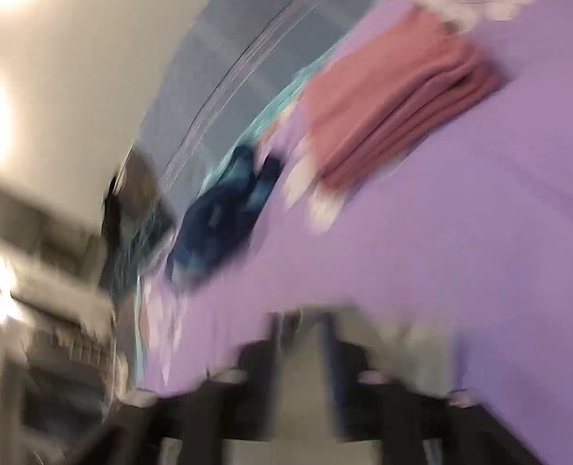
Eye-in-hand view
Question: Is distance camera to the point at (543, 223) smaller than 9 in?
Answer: yep

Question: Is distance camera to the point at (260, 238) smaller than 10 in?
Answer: nope

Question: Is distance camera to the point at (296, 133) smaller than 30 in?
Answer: yep

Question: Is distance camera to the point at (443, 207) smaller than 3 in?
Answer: nope

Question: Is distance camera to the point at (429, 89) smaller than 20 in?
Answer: yep

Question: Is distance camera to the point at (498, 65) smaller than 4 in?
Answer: nope

